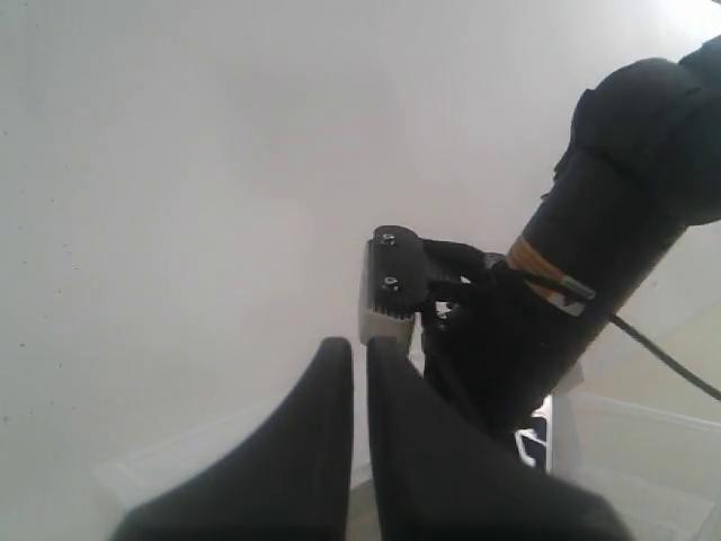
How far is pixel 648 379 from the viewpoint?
98.3cm

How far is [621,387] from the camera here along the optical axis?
975 mm

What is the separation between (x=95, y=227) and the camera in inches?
21.03

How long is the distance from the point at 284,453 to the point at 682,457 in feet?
2.580

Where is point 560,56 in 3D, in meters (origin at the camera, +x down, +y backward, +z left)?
(-0.307, -0.912, -0.330)

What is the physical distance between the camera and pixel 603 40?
0.966m

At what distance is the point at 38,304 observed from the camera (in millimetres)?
500

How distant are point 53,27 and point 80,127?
94 mm

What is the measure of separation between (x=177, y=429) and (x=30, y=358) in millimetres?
155

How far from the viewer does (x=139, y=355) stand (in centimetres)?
54.9

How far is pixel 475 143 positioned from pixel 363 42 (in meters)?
0.229

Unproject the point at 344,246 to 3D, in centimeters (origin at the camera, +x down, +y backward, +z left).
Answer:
(0.1, -69.3, 1.8)

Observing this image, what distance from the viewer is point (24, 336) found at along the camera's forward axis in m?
0.491

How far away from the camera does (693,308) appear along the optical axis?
49.91 inches

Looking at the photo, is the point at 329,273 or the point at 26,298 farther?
the point at 329,273

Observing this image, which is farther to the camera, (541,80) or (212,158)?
(541,80)

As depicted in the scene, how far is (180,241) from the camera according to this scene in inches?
22.79

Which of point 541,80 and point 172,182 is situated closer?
point 172,182

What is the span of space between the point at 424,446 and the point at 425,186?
71.3 cm

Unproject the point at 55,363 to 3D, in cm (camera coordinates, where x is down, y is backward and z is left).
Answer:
(10.6, -50.4, 27.2)

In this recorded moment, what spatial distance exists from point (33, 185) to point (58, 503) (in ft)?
0.934
